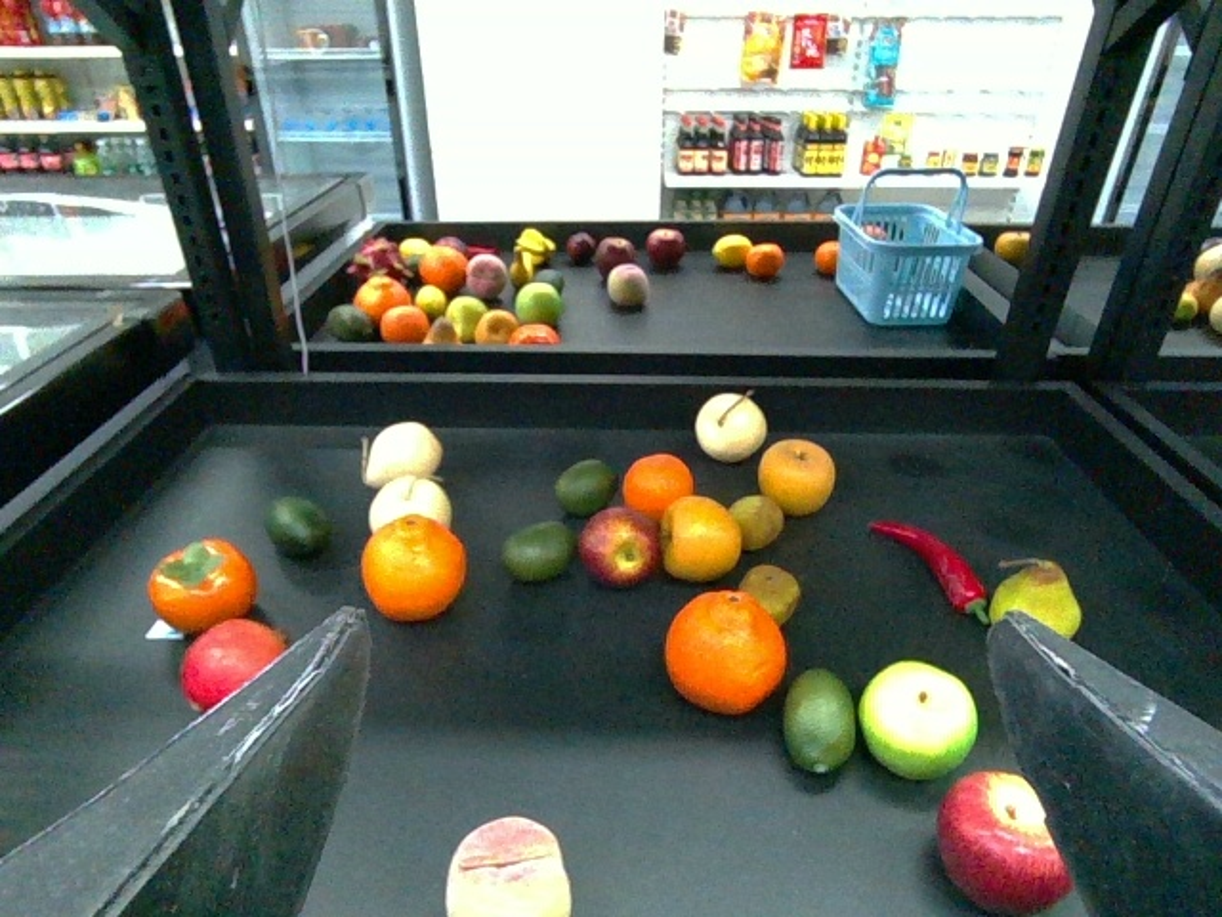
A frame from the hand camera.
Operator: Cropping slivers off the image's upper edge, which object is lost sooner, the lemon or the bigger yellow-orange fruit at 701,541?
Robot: the lemon
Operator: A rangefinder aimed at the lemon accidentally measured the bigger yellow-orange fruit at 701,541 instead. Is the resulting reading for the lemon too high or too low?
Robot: too low
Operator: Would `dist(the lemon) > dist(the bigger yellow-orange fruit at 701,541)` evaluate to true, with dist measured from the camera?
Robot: yes
